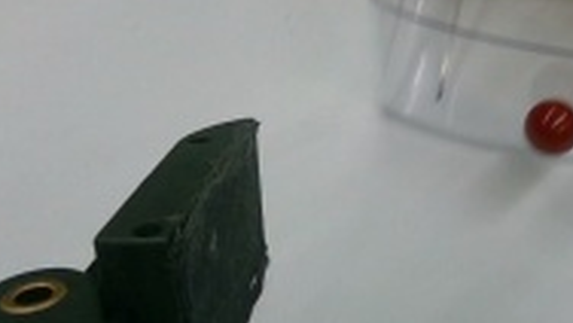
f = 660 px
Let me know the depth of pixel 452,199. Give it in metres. 0.217 metres
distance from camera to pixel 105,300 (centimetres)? 7.9 centimetres
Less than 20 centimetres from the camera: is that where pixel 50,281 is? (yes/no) yes
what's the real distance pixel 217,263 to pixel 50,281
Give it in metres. 0.020 metres
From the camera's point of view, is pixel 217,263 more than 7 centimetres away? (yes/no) yes
